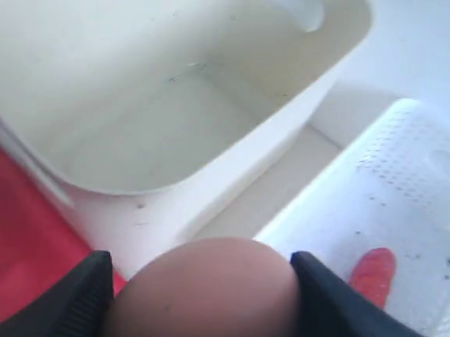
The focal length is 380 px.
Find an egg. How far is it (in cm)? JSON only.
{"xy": [210, 309], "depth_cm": 8.8}
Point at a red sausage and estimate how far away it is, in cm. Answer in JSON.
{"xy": [372, 275], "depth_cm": 28.7}
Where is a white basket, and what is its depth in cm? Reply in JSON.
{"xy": [383, 195], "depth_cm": 35.4}
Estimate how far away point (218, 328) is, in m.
0.09
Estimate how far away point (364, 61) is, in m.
0.32
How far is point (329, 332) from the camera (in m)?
0.09
